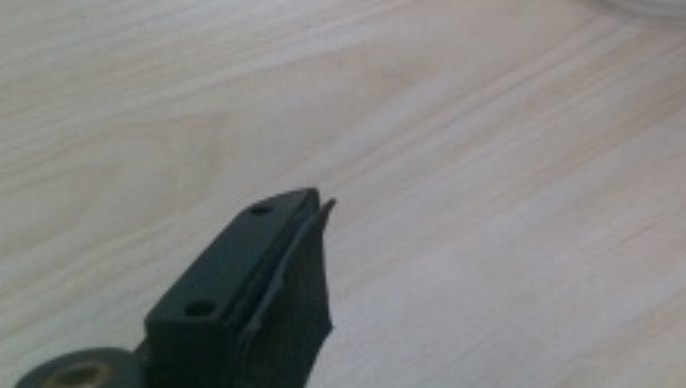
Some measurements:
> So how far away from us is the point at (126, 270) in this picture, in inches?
I'd estimate 6.7 inches.
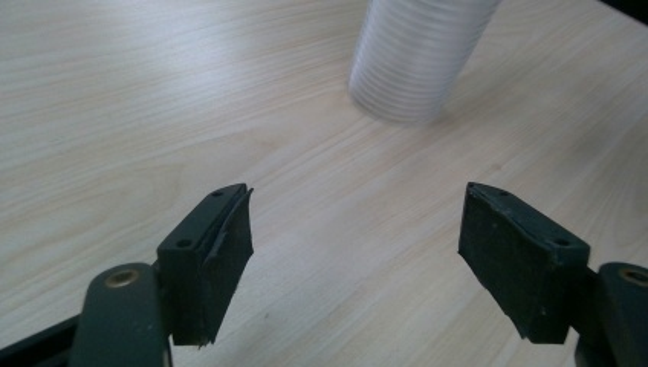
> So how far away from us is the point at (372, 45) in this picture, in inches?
I'd estimate 7.8 inches.
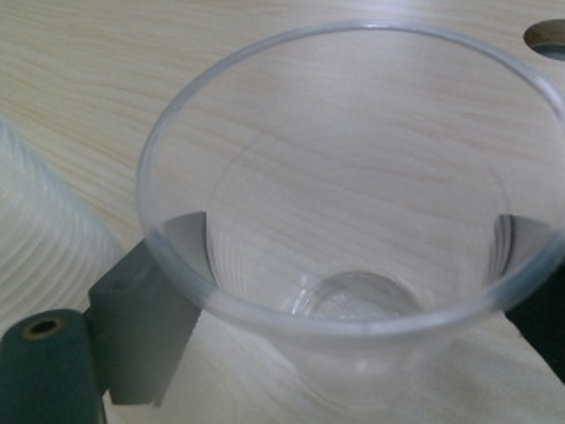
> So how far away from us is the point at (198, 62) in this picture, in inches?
I'd estimate 10.6 inches.
